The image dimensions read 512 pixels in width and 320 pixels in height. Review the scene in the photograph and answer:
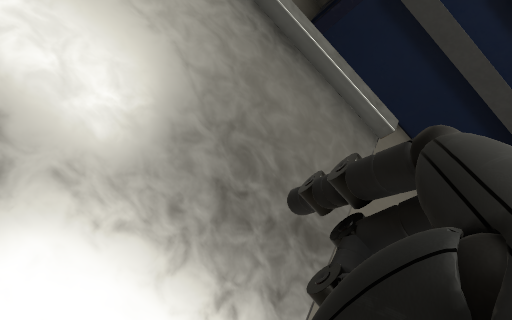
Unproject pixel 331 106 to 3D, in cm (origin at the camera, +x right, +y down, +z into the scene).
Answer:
(18.0, -12.8, 113.7)

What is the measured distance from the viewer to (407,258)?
7.8cm

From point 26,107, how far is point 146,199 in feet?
0.700

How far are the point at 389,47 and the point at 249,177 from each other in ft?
7.166

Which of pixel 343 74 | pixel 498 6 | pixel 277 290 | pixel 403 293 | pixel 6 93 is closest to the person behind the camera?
pixel 403 293

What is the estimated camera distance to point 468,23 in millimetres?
2534

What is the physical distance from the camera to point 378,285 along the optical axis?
78 millimetres

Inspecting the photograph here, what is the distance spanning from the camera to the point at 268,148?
94.2cm

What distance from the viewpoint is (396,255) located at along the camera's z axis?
0.080m

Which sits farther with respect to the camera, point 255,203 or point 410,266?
point 255,203

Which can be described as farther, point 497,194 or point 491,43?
point 491,43

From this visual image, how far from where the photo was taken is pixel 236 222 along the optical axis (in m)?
0.818

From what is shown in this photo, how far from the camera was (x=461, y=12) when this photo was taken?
2515 millimetres

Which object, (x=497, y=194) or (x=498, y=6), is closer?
(x=497, y=194)

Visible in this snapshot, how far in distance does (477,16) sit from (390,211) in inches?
107.02

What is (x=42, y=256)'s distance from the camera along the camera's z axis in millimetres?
604

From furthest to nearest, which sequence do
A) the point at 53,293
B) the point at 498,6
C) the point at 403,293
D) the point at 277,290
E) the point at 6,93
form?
the point at 498,6 > the point at 277,290 > the point at 6,93 > the point at 53,293 > the point at 403,293

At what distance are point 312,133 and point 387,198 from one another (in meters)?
1.781

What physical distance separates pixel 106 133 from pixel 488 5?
2345 mm

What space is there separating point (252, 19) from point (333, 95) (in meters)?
0.267

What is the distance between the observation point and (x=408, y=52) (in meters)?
2.764

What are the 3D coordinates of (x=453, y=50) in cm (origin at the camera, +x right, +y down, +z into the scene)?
(107.2, -59.4, 258.8)

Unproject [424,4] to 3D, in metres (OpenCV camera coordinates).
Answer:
(0.885, -0.817, 2.504)
